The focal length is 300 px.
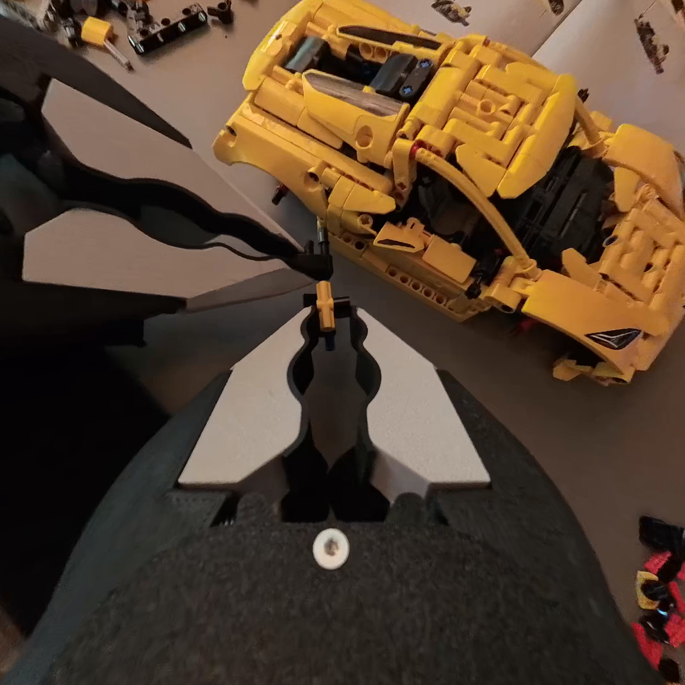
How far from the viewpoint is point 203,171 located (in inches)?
4.54

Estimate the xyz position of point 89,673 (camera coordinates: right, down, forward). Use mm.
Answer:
(-32, 42, 37)

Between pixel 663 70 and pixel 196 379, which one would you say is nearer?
pixel 196 379

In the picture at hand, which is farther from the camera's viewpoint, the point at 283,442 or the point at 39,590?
the point at 39,590

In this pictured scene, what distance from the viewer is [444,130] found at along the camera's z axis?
128 mm

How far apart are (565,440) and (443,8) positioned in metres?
0.287

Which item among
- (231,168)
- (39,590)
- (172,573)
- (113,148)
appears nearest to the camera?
(172,573)

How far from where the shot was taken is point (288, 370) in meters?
0.094

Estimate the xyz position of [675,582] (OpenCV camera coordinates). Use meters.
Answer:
(0.177, 0.128, 0.163)

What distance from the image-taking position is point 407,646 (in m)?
0.040

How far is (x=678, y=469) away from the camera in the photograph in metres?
0.175

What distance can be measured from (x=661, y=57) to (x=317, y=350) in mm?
295

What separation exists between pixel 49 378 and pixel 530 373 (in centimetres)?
26.3

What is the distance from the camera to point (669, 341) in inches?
7.37

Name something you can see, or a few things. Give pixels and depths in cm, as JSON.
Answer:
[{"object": "black pin", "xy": [341, 306], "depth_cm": 14.3}]

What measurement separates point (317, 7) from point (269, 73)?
0.149 feet

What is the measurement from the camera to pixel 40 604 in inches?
5.19

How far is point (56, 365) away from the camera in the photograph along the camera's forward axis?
0.153 metres
